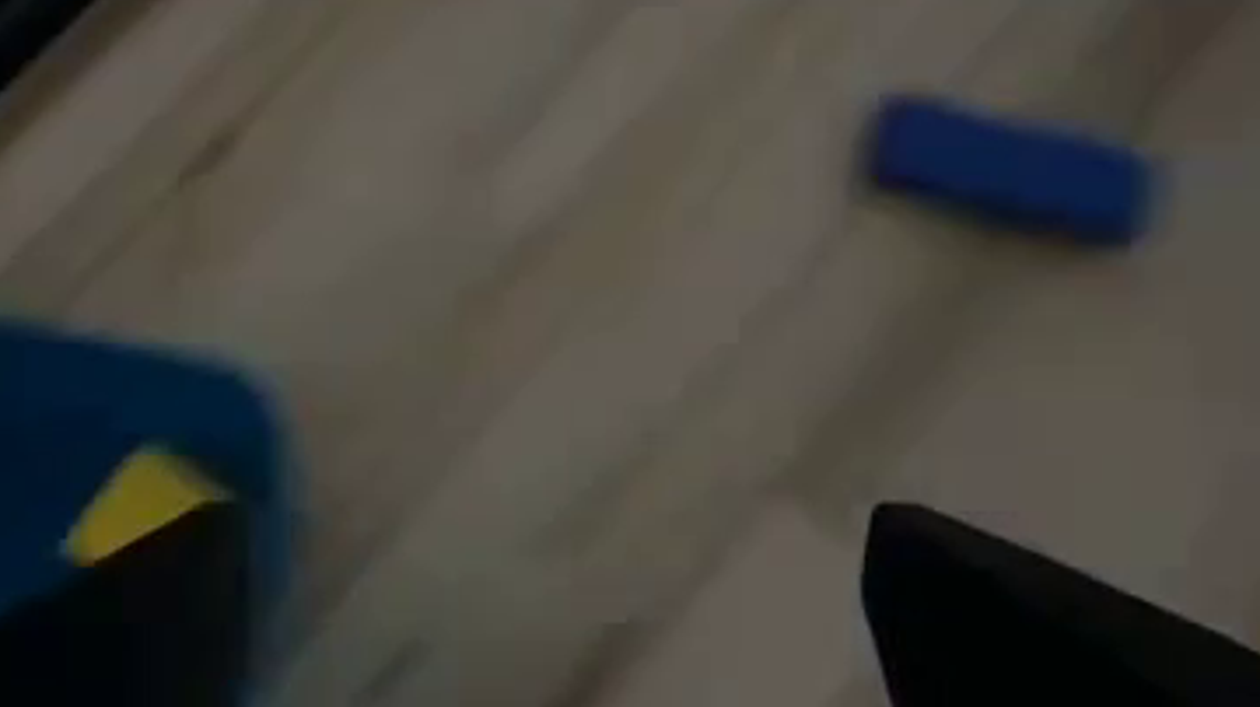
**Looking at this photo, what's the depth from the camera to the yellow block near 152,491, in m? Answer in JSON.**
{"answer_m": 0.265}

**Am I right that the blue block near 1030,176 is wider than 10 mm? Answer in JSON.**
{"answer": true}

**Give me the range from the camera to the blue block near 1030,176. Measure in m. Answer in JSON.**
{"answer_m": 0.308}

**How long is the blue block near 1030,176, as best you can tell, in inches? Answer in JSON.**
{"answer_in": 3.0}

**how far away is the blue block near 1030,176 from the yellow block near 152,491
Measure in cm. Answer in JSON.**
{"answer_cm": 24.5}

